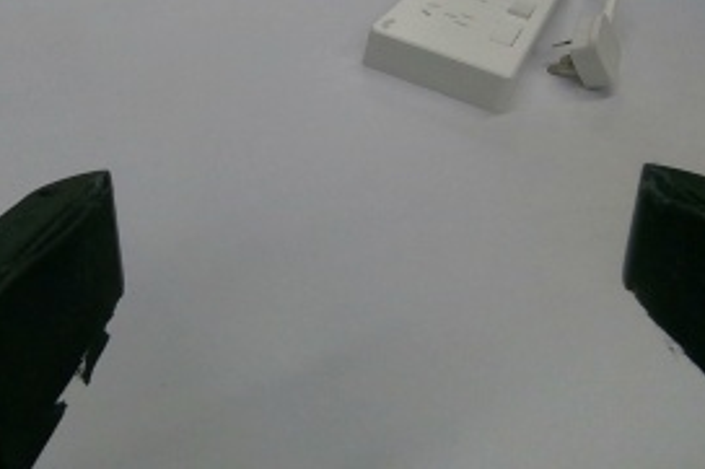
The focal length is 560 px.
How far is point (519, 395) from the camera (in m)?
0.189
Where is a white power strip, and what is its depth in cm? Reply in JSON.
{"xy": [452, 37], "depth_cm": 33.2}
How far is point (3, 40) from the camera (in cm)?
32.5
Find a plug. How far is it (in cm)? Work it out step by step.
Location: (587, 63)
Opposite edges: (580, 78), (604, 15)
Apparent span = √((604 − 580)² + (78 − 15)²) = 67 px
True span ≈ 4.1 cm
Distance = focal length × true span ÷ apparent span = 560 × 4.1 ÷ 67 = 34.3 cm
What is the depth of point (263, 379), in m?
0.185
